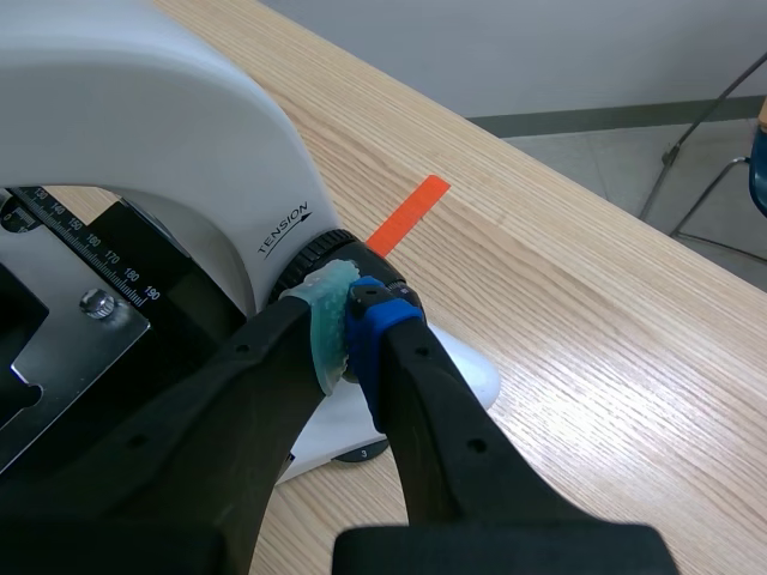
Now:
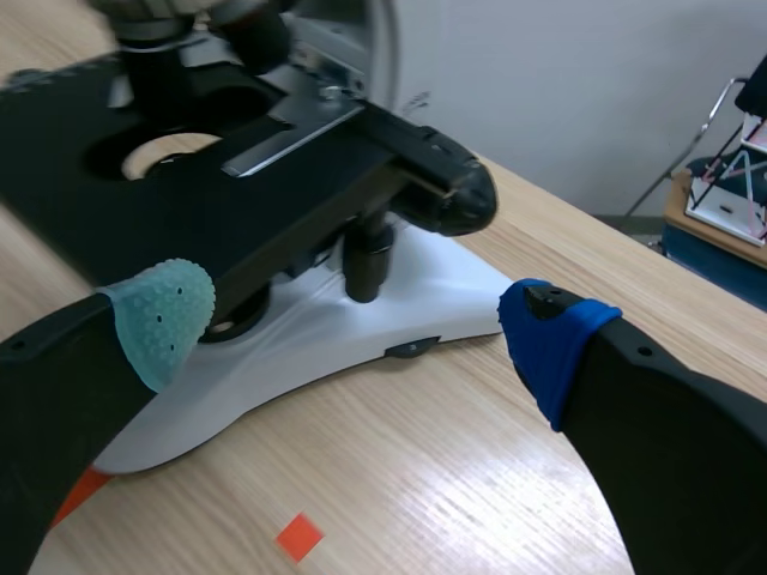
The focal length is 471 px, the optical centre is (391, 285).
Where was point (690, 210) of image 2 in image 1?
out of view
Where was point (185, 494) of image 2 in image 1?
out of view
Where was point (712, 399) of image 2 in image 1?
on the gripper
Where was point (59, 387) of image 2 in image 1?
on the gripper
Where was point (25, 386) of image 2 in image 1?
on the gripper
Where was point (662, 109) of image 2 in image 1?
out of view
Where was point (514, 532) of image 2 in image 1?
out of view
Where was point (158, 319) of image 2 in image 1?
on the gripper
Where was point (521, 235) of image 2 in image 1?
[525, 253]
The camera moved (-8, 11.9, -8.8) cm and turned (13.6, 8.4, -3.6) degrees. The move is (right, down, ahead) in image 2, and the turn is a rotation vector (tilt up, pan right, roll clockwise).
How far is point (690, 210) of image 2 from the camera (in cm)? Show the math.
Same point in image 1: out of view, so can't triangulate
Depth: about 96.6 cm
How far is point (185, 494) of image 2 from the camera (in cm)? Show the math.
Same point in image 1: out of view, so can't triangulate
Depth: about 27.6 cm
